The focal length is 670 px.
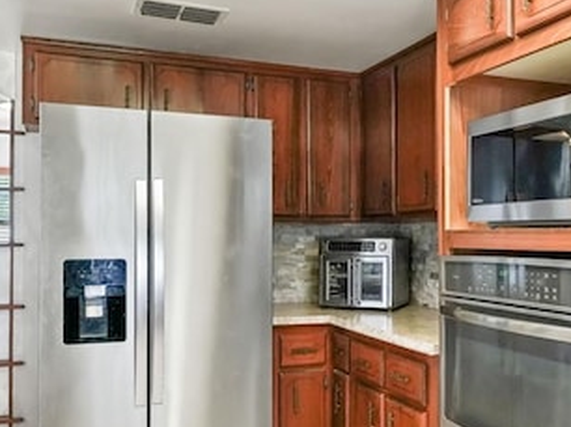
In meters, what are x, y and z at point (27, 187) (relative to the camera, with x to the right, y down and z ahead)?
(-1.33, -0.13, 3.53)

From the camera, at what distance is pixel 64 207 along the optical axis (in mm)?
2672

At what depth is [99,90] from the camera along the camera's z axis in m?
3.44

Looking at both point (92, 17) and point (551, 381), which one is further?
point (92, 17)

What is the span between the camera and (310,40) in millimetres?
3297

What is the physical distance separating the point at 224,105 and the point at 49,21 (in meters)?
0.97

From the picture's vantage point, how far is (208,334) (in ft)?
9.30

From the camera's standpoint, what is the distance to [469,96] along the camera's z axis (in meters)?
2.39

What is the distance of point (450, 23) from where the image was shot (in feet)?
7.80

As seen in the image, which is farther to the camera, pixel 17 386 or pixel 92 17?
pixel 17 386

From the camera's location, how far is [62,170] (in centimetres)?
267

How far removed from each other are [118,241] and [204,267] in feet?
1.20

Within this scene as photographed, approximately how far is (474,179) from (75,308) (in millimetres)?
1606

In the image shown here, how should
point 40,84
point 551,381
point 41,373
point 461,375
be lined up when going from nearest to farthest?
point 551,381, point 461,375, point 41,373, point 40,84

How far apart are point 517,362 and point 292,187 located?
2.00 meters

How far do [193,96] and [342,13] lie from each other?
40.7 inches

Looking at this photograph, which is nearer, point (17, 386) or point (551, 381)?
point (551, 381)

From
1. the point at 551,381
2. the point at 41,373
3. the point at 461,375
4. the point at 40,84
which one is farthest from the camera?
the point at 40,84

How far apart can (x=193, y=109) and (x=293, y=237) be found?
1026mm

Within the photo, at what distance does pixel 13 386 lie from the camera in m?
3.56

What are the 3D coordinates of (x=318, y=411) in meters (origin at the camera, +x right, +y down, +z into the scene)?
(0.16, 0.97, 3.27)

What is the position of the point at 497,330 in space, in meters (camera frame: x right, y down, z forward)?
(0.66, 0.36, 2.04)

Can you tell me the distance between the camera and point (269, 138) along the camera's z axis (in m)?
2.95
